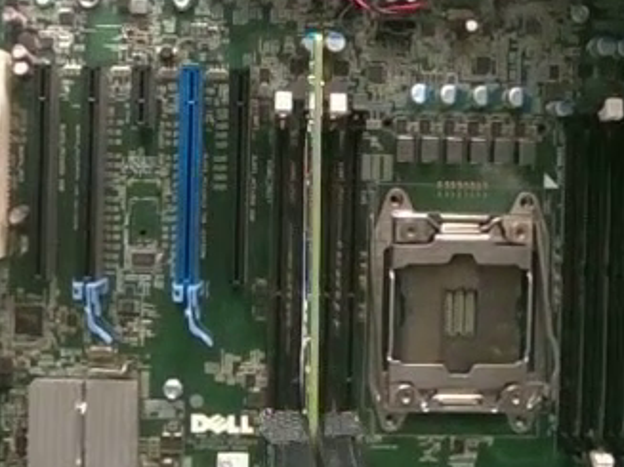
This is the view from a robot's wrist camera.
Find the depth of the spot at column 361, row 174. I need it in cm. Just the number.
31.7
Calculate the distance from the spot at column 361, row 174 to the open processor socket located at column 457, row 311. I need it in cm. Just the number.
7.1
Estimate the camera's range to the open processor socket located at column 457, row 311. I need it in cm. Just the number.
32.7
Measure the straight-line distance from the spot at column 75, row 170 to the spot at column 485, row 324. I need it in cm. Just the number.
18.6
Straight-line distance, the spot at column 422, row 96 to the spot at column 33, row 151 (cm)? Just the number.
16.4
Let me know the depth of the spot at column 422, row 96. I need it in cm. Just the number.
31.1
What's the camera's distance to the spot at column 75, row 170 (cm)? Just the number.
31.1
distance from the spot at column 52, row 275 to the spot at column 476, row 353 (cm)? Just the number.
18.2
